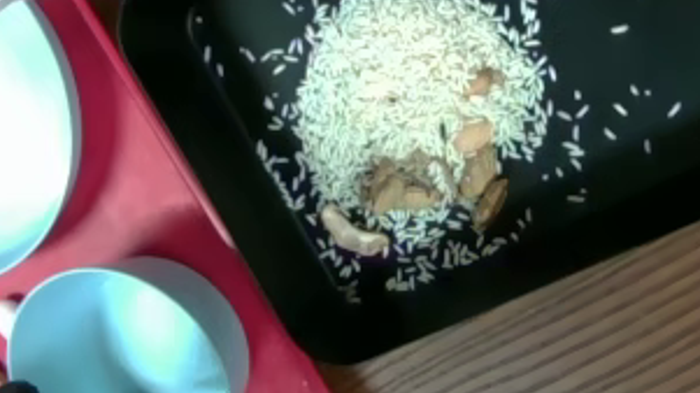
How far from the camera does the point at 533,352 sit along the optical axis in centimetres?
34.7

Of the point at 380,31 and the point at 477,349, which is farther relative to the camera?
the point at 477,349

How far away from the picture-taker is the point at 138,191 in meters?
0.387

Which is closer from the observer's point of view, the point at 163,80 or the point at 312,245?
the point at 163,80

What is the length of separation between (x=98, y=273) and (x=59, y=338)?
70 millimetres

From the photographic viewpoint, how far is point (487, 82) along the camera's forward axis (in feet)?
1.010

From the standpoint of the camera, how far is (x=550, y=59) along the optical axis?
0.302 m

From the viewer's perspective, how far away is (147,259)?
384mm

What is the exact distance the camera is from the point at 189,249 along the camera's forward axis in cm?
38.8

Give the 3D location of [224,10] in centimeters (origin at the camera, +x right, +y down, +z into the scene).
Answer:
(-5.6, -8.5, 34.3)

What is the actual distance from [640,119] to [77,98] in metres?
0.257

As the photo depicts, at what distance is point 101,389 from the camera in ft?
1.357

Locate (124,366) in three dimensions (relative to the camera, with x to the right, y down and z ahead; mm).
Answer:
(-119, 90, 419)

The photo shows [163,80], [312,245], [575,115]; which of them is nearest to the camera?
[575,115]

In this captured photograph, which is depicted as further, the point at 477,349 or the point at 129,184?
the point at 129,184

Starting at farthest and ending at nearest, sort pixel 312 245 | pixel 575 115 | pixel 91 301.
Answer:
pixel 91 301
pixel 312 245
pixel 575 115

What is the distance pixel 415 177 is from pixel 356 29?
0.228ft

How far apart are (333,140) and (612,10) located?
0.436ft

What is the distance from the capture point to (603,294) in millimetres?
328

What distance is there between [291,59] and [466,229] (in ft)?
0.358

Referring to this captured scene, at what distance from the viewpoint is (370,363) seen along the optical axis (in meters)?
0.377

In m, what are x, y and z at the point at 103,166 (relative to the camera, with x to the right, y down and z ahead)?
(-0.123, -0.016, 0.389)

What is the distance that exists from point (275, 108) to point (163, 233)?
0.093 m
